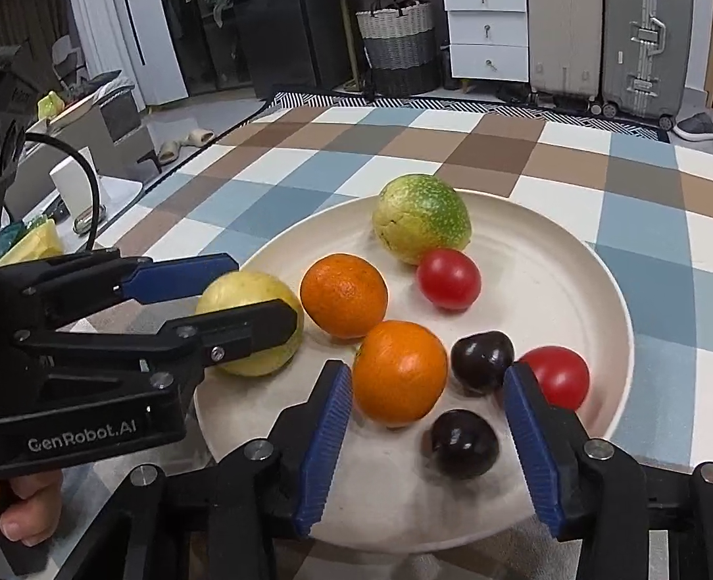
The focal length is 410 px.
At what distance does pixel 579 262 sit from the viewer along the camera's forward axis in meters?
0.18

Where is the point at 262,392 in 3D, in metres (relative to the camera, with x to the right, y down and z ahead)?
(-0.046, 0.048, 0.186)

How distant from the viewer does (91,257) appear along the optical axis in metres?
0.17

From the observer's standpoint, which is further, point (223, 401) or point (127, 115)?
point (127, 115)

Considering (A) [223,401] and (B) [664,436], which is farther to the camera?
(A) [223,401]

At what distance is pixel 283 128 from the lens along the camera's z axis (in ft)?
1.49

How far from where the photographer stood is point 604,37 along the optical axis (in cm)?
107.1

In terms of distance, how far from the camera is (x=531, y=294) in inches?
7.45

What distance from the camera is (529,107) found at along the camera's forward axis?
142.1cm

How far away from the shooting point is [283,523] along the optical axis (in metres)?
0.07

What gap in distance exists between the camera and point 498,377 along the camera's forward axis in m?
0.15

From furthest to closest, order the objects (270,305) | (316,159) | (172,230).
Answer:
1. (316,159)
2. (172,230)
3. (270,305)

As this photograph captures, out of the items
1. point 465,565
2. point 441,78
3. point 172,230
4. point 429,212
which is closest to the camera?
point 465,565

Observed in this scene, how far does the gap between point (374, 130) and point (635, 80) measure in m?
1.36

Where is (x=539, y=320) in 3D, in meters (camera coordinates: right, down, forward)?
(0.086, 0.015, 0.178)

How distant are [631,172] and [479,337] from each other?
0.22 m

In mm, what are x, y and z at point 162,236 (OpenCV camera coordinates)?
(-176, -46, 331)

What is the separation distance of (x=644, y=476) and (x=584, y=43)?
164.6 centimetres

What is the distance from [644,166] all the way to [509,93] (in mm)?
1487

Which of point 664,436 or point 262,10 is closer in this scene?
point 664,436

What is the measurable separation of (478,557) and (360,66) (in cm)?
219.2

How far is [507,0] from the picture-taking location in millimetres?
1178

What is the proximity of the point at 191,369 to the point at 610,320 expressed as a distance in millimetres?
165
